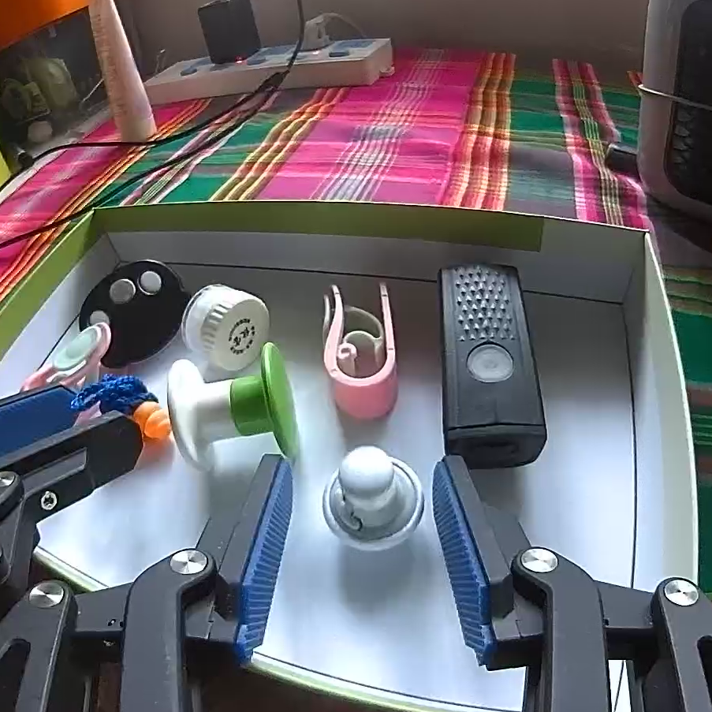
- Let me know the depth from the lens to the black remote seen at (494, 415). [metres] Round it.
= 0.12
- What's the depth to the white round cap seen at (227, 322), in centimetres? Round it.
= 15
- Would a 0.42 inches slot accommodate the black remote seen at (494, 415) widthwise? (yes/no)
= No.
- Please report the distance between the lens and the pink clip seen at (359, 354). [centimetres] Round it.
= 15
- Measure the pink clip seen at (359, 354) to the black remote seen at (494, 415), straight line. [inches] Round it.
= 2
